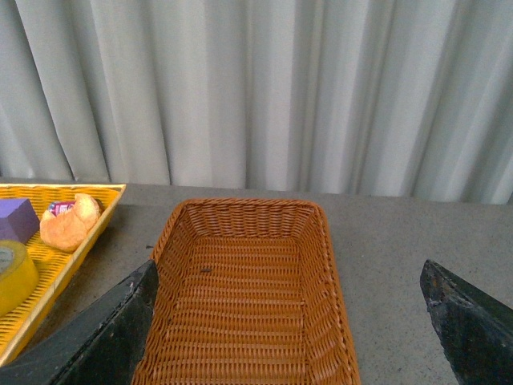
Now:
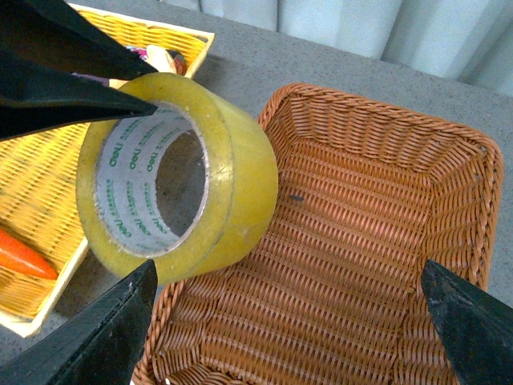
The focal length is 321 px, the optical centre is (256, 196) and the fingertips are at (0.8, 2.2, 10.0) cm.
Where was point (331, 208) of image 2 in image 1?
[233, 270]
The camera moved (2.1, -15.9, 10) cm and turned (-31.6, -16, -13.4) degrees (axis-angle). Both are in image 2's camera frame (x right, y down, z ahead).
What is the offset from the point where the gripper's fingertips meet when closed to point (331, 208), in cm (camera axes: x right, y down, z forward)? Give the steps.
Match in image 1: (233, 270)
Lens distortion: small
With the camera's turn undone = (233, 270) rotated by (31.6, 16, 13.4) degrees = (330, 91)
Parallax in y = 91 - 208 = -117 px
Pixels from centre = 91 - 196 = -105 px
Depth = (focal length * move down - pixels from centre * move ahead) / parallax = (321 * (-15.9) - (-105) * 10) / (-117) = (-5103.9 - (-1050)) / (-117) = -4053.9 / (-117) = 34.6 cm
Right of the camera = (x - centre x) * depth / focal length = (331 - 256) * 34.6 / 321 = 8.1 cm
Down from the camera = (y - centre y) * depth / focal length = (208 - 196) * 34.6 / 321 = 1.3 cm
From the fingertips = (right, down, depth) - fingertips = (8.1, 1.3, 34.6) - (0.8, 2.2, 10.0) = (7.3, -0.9, 24.6) cm
Would closing now pinch that exact spot? no
